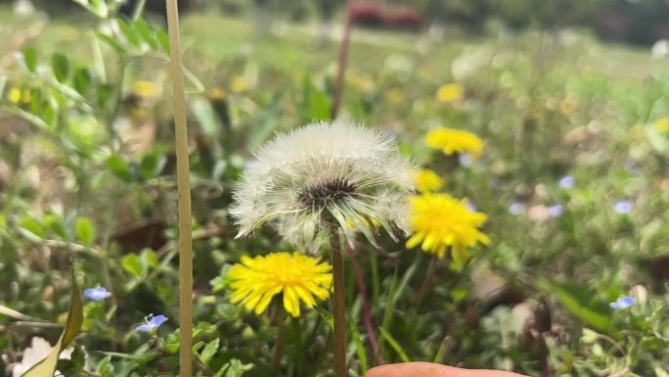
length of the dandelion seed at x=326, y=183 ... 5.1 cm
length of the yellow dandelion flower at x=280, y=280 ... 3.3 cm
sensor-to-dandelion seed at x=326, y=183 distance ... 27.4 cm
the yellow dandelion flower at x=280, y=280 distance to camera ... 31.4 cm
